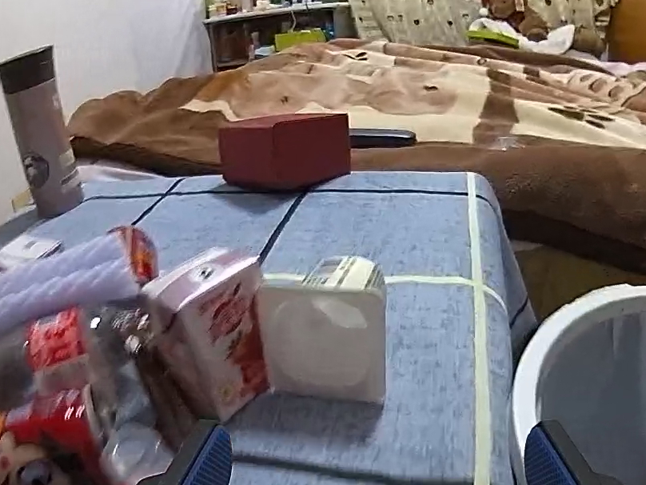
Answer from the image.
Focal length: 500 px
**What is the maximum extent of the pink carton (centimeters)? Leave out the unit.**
7.7

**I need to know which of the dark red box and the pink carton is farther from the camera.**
dark red box

